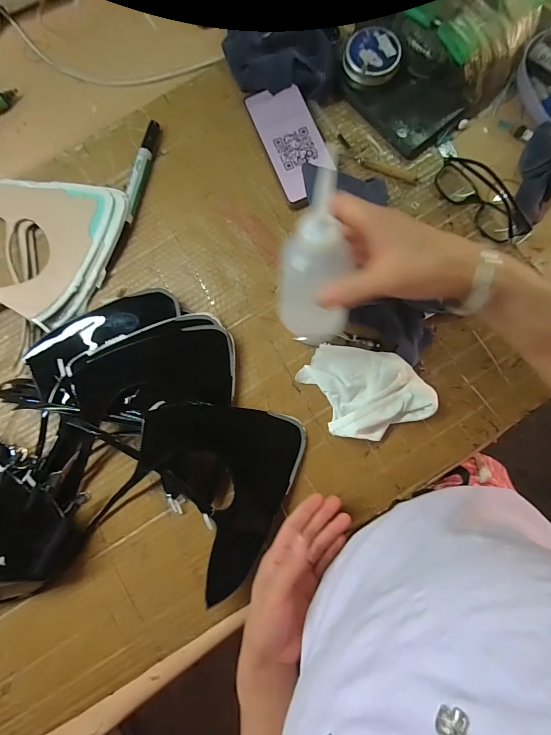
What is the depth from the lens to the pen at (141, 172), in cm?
44.3
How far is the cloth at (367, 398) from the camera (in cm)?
39.5
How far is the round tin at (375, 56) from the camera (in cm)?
41.9
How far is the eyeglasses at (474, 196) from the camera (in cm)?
41.1
